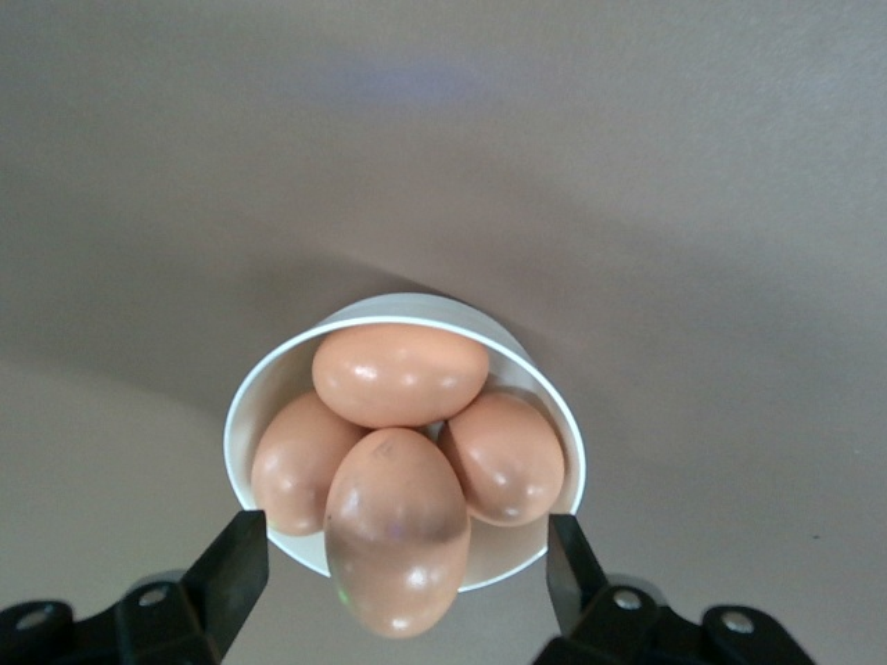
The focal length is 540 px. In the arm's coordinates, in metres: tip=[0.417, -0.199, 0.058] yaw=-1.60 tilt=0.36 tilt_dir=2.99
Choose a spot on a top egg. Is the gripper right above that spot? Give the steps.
Top egg: pixel (395, 520)
Going straight down, the gripper lands at: (411, 529)
Gap right in the picture ≈ -0.003 m
Gap up in the picture ≈ 0.012 m
Picture right, in the arm's axes = (cos(yaw), sin(yaw)) = (cos(-1.60), sin(-1.60)) = (-0.029, -1.000)
Picture up, in the arm's axes = (-sin(yaw), cos(yaw)) = (1.000, -0.029)
Move = gap right × picture right + gap up × picture up = -0.003 × (-0.029, -1.000) + 0.012 × (1.000, -0.029) = (0.012, 0.003) m
Target = tip + move = (0.417, -0.199) + (0.012, 0.003) = (0.429, -0.196) m
Length of the move = √(0.012² + 0.003²) = 0.012 m
Lined up (within 0.02 m)? 0.012 < 0.02, so yes
